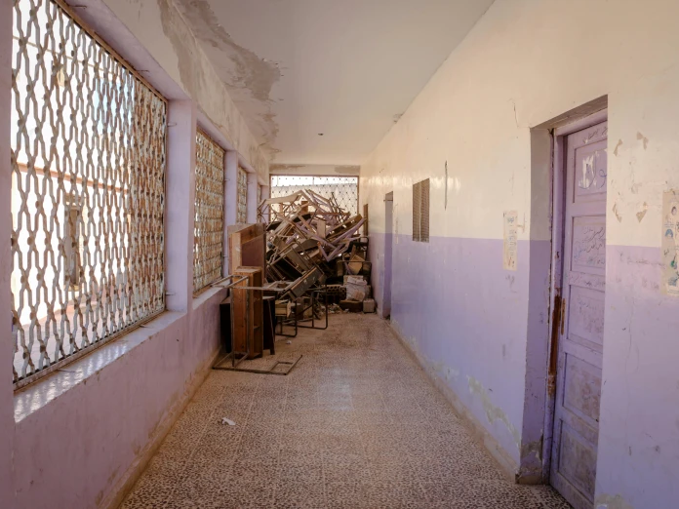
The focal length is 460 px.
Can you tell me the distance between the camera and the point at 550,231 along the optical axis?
2.65 meters

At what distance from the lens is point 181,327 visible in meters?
3.66

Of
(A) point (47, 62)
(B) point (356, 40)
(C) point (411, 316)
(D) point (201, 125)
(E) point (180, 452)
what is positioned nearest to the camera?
(A) point (47, 62)

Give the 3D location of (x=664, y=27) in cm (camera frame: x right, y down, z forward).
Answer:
(114, -79, 164)

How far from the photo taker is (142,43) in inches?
103

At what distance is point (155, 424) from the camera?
304cm

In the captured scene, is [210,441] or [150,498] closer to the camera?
[150,498]

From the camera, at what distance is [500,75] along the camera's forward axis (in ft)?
9.89

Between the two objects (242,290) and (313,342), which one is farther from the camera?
(313,342)

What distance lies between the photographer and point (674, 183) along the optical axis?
1625 millimetres

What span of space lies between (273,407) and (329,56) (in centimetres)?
309

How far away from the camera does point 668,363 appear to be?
162 cm

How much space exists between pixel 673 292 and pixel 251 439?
2642 mm

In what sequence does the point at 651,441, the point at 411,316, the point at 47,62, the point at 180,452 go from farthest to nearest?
the point at 411,316 → the point at 180,452 → the point at 47,62 → the point at 651,441

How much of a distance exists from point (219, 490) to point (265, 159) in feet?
27.5

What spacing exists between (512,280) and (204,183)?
3.43 m

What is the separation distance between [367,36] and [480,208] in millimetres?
1647

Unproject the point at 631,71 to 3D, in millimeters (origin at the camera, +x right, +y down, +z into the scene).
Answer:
(1131, -709, 1818)

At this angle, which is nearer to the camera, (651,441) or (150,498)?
(651,441)

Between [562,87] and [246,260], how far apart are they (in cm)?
384

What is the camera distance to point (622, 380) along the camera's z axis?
186 cm

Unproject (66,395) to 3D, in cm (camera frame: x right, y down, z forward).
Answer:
(-112, 58, 189)

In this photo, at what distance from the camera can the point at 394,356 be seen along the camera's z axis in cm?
558
